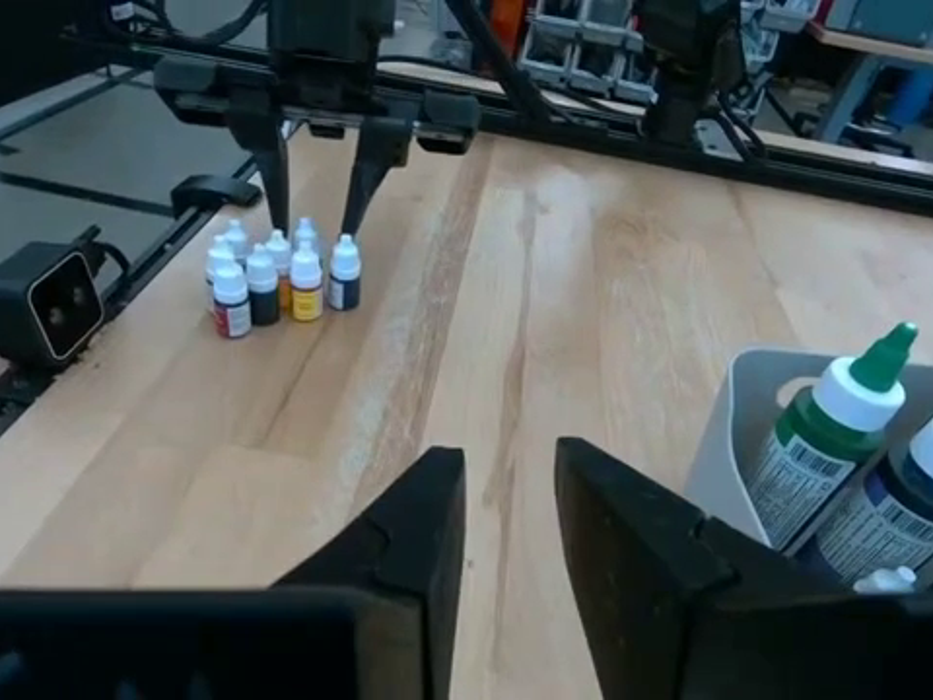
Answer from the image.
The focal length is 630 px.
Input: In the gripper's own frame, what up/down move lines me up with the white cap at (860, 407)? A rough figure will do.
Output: Down 4 cm
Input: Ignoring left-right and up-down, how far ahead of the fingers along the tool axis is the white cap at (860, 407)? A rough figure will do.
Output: 11 cm
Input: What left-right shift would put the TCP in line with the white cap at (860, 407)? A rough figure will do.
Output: Right 14 cm
